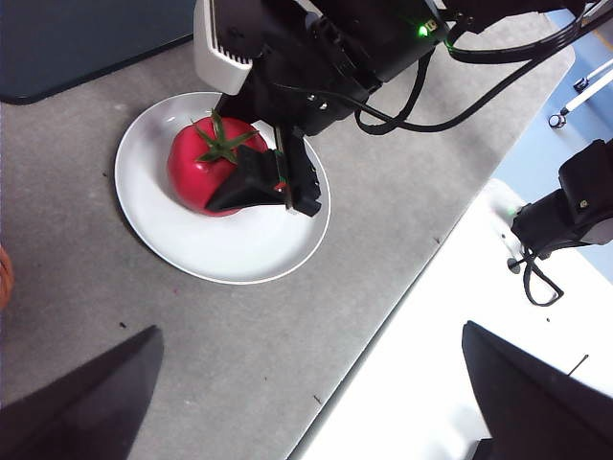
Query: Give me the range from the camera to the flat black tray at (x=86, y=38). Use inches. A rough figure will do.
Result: 15 inches
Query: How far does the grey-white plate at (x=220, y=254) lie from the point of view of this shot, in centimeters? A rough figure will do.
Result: 36 centimeters
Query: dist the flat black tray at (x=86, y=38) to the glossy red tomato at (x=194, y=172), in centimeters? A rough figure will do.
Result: 18 centimeters
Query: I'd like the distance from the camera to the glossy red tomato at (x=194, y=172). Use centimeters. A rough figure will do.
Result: 33 centimeters
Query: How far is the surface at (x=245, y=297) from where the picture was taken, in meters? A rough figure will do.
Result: 0.36 meters
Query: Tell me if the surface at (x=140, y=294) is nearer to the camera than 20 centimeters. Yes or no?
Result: No
